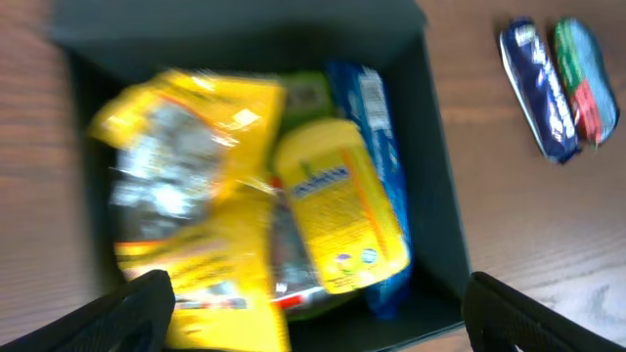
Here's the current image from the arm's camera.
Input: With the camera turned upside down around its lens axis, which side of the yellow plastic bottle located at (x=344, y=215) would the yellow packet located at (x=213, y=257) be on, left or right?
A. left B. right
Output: B. right
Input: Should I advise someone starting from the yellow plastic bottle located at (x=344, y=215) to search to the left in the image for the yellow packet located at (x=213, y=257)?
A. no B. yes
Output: B. yes
